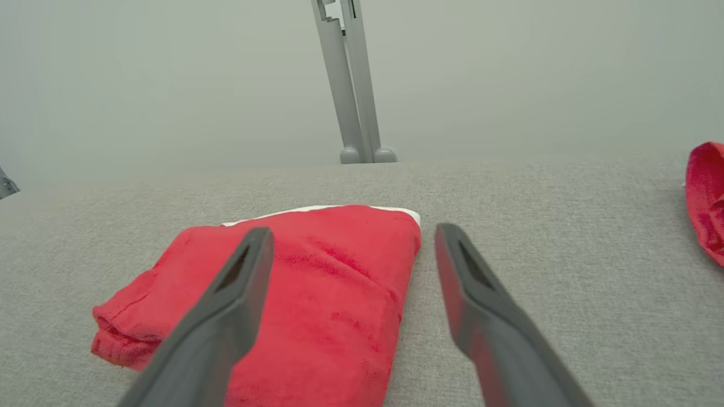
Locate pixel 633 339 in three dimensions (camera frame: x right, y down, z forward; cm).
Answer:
(14.5, 7.3, 22.1)

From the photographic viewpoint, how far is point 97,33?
0.761 m

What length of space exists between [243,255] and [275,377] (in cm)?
10.6

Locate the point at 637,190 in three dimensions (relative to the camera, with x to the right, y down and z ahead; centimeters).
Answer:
(21.9, -1.0, 33.0)

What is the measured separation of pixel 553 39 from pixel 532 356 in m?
0.642

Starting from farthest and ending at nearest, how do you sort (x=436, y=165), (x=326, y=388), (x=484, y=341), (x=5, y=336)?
(x=436, y=165) > (x=5, y=336) > (x=326, y=388) > (x=484, y=341)

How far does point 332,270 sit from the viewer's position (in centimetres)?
23.4

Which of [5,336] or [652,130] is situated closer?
[5,336]

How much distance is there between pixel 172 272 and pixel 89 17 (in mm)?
757

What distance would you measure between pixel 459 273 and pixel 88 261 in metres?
0.388

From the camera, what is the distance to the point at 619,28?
0.575m

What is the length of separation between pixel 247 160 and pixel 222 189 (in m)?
0.435

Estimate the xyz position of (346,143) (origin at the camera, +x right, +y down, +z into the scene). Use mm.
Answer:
(-29, -115, 787)

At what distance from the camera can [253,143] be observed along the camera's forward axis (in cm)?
83.3

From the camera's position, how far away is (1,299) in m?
0.338

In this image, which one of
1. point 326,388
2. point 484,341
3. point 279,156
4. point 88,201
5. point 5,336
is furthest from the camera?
point 279,156

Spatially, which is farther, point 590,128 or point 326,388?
point 590,128

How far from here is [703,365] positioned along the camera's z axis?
0.204m

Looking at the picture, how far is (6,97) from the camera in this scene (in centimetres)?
90.7

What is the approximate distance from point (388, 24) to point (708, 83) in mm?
470

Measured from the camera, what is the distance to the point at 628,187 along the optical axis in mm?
336

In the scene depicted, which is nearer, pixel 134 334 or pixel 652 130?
pixel 134 334

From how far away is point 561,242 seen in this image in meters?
0.289
